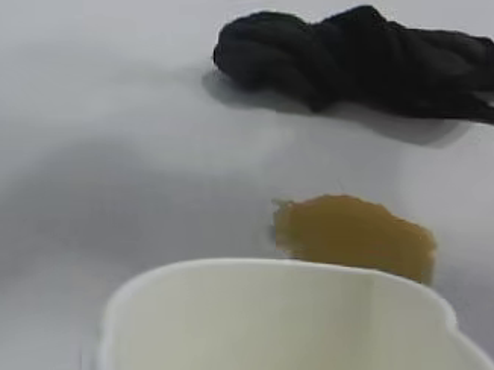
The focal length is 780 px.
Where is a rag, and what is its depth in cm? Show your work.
Position in the image: (367, 58)
Endpoints: (393, 115), (400, 24)
Span in the image = sqrt((400 - 393)^2 + (115 - 24)^2) = 91 px
Actual span ≈ 3.3 cm
Depth = focal length * actual span / span in the image = 780 * 3.3 / 91 = 28.3 cm
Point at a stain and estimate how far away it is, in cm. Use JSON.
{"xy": [355, 232], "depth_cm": 25.1}
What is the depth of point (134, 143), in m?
0.290
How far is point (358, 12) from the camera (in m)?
0.297
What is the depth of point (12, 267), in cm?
23.4
